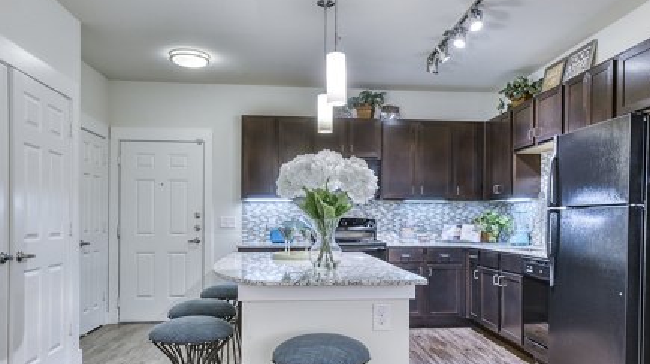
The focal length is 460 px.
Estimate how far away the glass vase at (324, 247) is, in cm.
228.7
